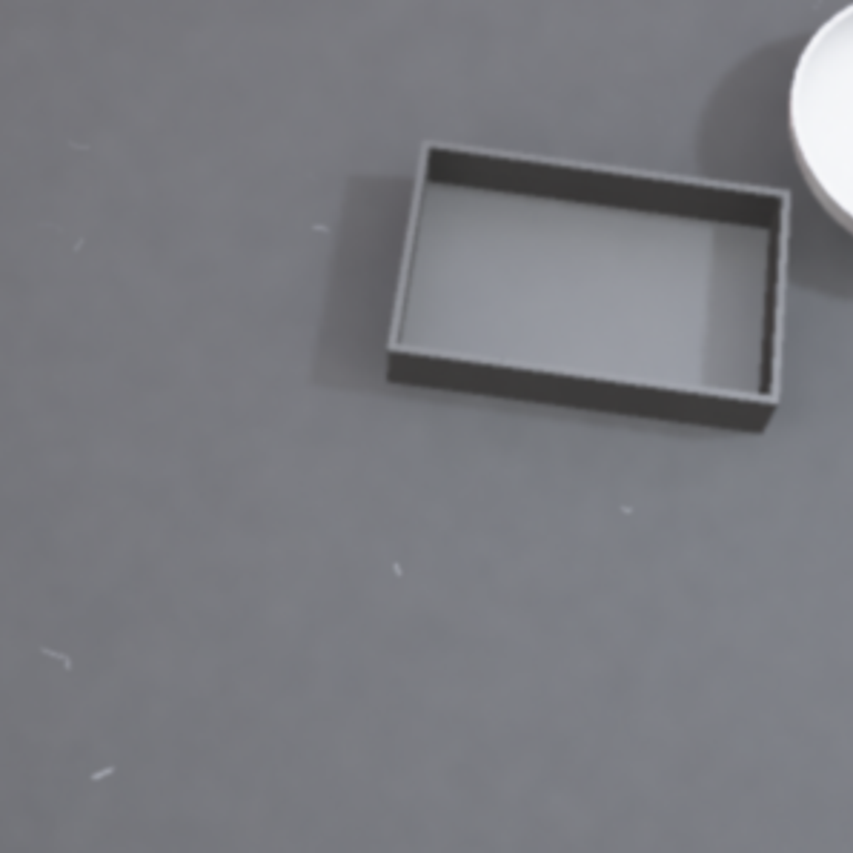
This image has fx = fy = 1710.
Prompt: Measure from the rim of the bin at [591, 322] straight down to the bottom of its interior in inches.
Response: 0.8 inches

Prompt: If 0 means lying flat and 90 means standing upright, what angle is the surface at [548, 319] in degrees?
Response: 0°

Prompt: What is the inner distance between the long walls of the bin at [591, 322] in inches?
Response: 2.6 inches

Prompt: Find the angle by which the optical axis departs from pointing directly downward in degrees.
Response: 23°

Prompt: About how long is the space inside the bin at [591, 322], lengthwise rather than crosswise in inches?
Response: 4.2 inches

